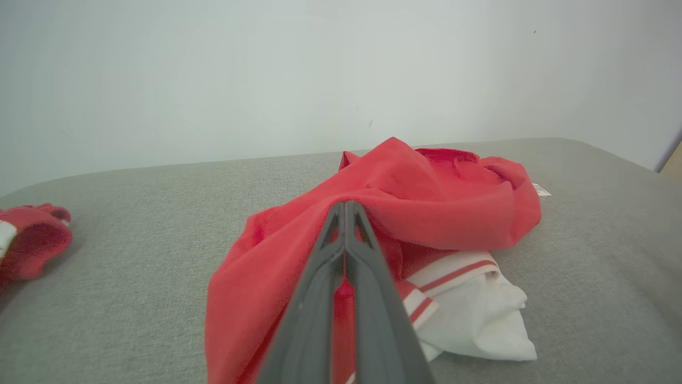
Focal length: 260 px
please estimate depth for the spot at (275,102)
525mm

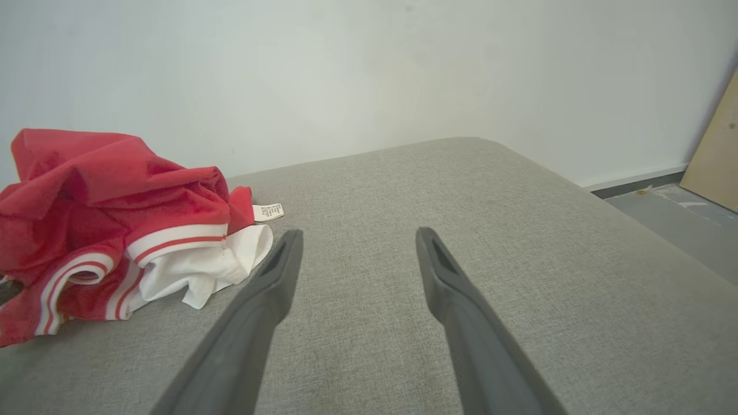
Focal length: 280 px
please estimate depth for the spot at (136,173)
176mm

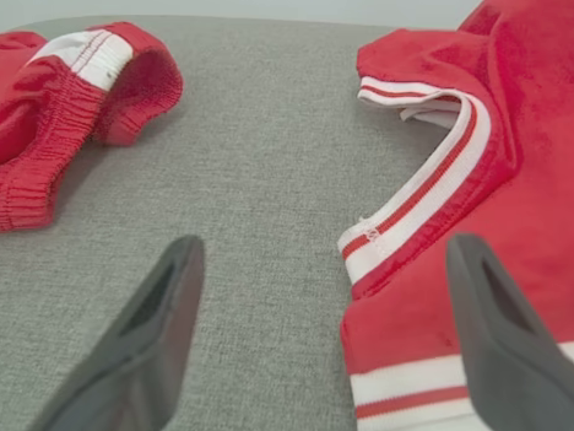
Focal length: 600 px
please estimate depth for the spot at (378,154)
289mm

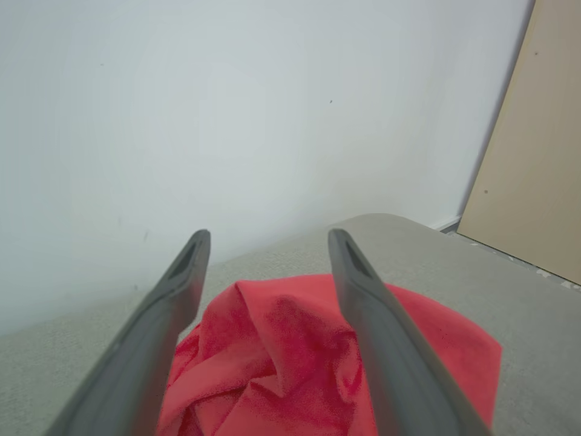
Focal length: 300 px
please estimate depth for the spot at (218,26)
432mm

